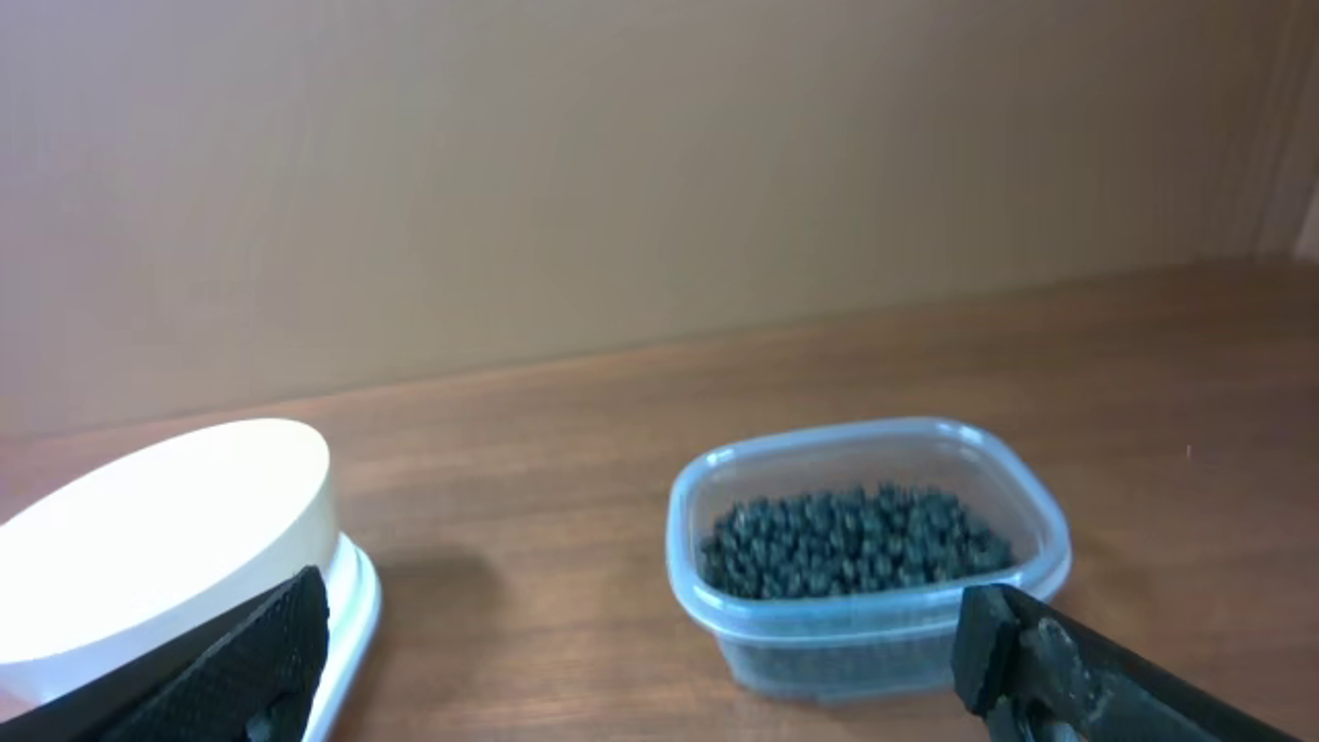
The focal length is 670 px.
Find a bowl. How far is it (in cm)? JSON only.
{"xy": [827, 650], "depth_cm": 25.9}
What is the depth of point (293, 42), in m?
0.523
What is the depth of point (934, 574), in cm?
27.5
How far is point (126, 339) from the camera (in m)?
0.643
